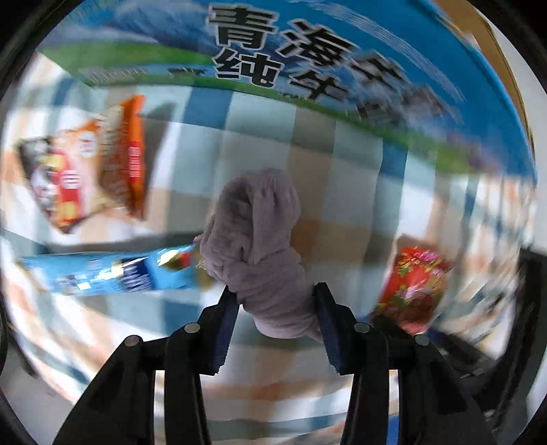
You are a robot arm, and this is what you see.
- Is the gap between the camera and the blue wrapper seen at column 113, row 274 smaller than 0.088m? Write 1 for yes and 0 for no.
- 0
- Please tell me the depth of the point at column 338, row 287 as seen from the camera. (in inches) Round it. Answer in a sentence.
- From where the picture was taken, the point at column 338, row 287 is about 7in away.
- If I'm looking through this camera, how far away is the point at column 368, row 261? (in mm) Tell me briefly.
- The point at column 368, row 261 sits 188mm from the camera.
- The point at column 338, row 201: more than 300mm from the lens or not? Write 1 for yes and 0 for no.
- 0
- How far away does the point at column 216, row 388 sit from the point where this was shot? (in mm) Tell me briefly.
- The point at column 216, row 388 sits 184mm from the camera.
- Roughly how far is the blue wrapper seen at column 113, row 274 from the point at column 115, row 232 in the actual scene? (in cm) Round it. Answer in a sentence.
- distance from the blue wrapper seen at column 113, row 274 to the point at column 115, row 232 is roughly 3cm
